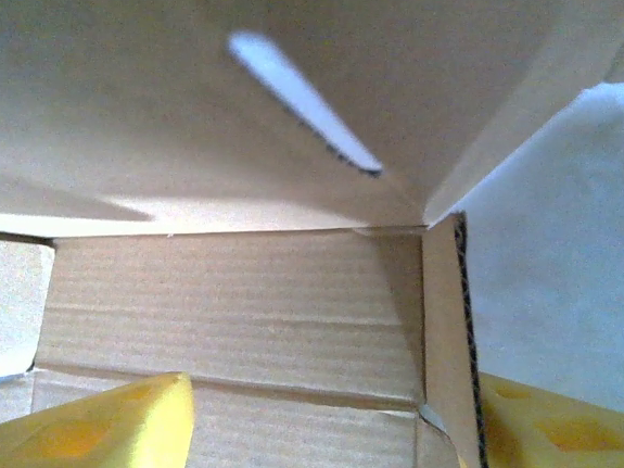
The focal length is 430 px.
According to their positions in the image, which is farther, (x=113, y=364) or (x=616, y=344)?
(x=113, y=364)

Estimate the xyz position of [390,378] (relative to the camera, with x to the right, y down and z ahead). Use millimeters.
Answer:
(21, 40, 117)

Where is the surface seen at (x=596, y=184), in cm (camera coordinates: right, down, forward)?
(7.1, -1.3, 10.5)

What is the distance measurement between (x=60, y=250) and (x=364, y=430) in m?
0.132

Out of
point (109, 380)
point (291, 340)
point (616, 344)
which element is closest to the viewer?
point (616, 344)

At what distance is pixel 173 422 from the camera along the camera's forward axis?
0.082m

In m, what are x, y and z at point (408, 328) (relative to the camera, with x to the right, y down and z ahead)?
(0.027, 0.026, 0.117)

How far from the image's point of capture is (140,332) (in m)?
0.149

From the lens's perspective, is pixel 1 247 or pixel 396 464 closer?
pixel 396 464

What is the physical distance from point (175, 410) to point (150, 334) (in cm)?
7.0

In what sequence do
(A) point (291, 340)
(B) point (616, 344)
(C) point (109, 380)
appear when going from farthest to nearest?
1. (C) point (109, 380)
2. (A) point (291, 340)
3. (B) point (616, 344)

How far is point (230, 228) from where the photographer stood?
5.30 inches

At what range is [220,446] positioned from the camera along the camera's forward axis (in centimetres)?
13.2

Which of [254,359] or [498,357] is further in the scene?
[254,359]

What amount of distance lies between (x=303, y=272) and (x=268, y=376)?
0.033 m

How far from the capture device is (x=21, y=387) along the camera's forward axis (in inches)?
6.53

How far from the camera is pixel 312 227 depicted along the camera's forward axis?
12.9cm

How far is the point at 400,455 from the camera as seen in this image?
4.45 inches

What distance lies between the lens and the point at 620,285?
100 mm

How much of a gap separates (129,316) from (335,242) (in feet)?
0.262

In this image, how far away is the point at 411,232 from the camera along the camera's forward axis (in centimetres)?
12.0

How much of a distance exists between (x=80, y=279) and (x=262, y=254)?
0.077 m

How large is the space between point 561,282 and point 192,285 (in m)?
0.110
